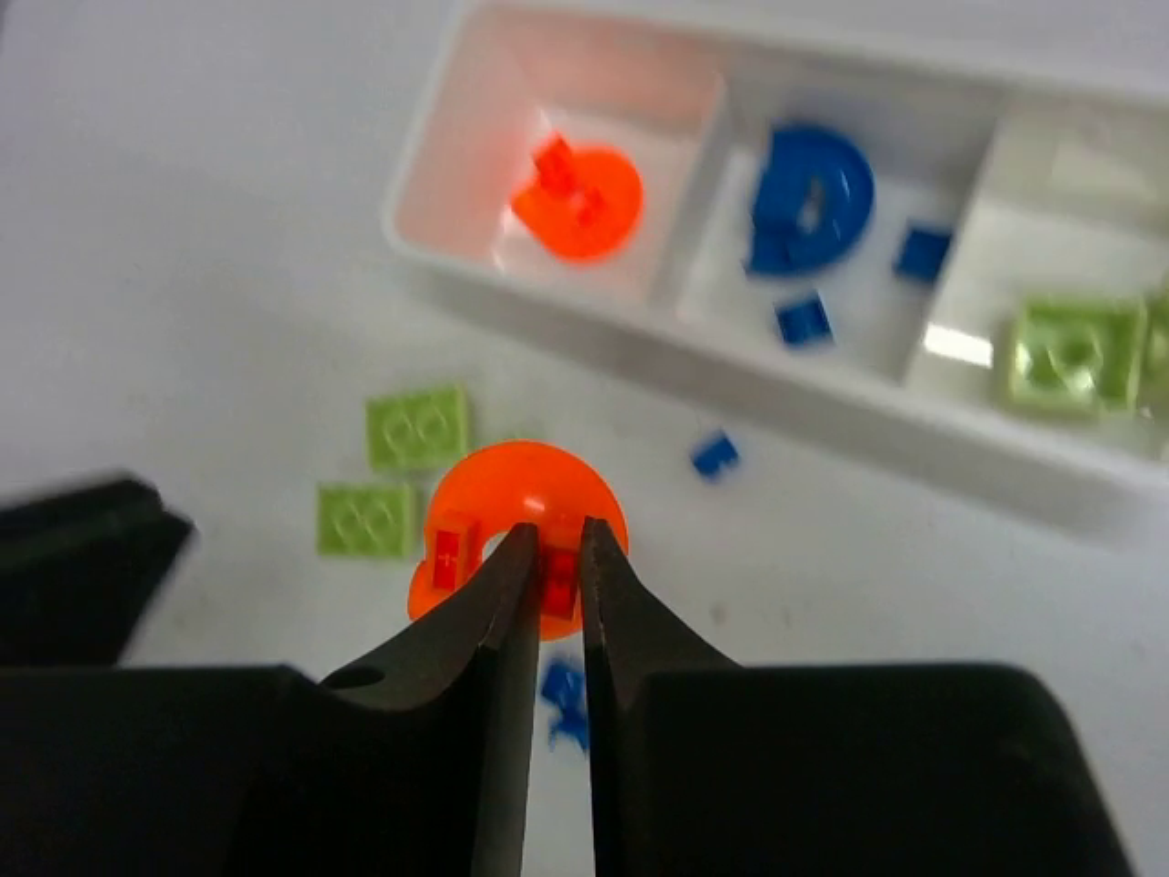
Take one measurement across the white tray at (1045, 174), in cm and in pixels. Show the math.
Real size ≈ 12.1 cm
Edge pixels: (761, 420), (829, 48)
Size in pixels = √((829 − 761)² + (420 − 48)²) = 378 px
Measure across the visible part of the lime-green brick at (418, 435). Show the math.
Real size ≈ 3.1 cm
Edge pixels: (416, 393), (420, 468)
Size in pixels = √((420 − 416)² + (468 − 393)²) = 75 px
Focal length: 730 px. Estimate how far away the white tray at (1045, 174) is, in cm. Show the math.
Depth = focal length × real size / size in pixels = 730 × 12.1 / 378 = 23.4 cm
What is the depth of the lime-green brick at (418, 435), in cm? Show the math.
Depth = focal length × real size / size in pixels = 730 × 3.1 / 75 = 30.2 cm
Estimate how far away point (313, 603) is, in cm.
33.3
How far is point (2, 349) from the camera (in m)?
0.43
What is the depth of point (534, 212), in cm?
29.8
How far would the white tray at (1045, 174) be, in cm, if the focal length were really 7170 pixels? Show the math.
Depth = focal length × real size / size in pixels = 7170 × 12.1 / 378 = 229.5 cm
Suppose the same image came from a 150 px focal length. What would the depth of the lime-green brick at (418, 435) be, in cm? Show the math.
Depth = focal length × real size / size in pixels = 150 × 3.1 / 75 = 6.2 cm
